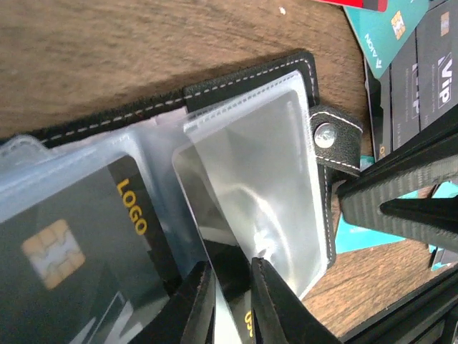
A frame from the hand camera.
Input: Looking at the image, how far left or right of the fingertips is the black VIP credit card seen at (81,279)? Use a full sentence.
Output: The lateral shift required before the jaws line up with the black VIP credit card seen at (81,279) is 0.034 m left.
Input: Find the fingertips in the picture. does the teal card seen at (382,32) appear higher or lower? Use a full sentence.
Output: The teal card seen at (382,32) is higher in the picture.
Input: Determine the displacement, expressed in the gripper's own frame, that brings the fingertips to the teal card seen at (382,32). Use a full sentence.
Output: Measured from the fingertips in the end effector's frame, the teal card seen at (382,32) lies 0.069 m right, 0.077 m up and 0.072 m forward.
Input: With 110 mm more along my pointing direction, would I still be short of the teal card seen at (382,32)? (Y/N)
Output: N
